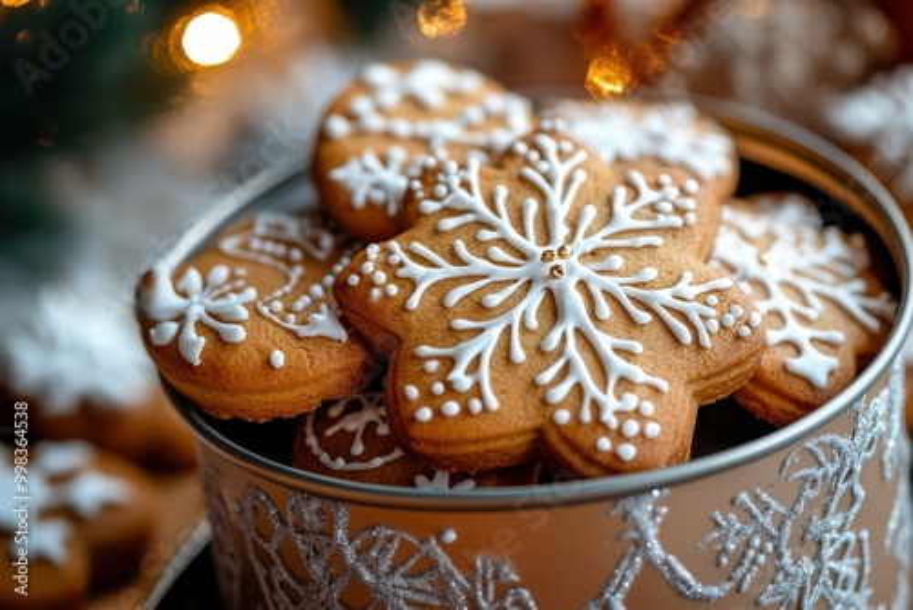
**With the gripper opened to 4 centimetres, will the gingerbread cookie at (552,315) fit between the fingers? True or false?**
False

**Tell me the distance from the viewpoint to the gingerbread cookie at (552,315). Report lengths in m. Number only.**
0.334

